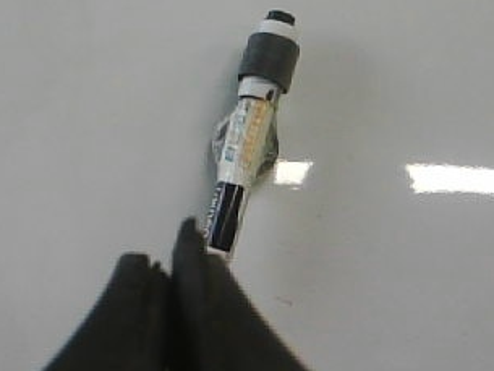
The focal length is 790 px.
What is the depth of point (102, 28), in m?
0.385
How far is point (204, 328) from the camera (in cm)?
9.7
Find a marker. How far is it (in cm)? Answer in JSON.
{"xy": [272, 51], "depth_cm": 35.4}
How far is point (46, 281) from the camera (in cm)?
36.4
